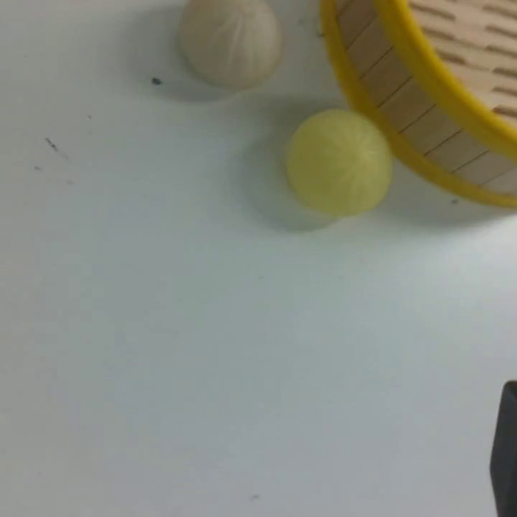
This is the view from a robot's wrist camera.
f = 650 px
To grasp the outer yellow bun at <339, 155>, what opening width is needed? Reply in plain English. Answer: 52 millimeters or so.
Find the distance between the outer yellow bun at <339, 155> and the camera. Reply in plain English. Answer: 306 millimeters.
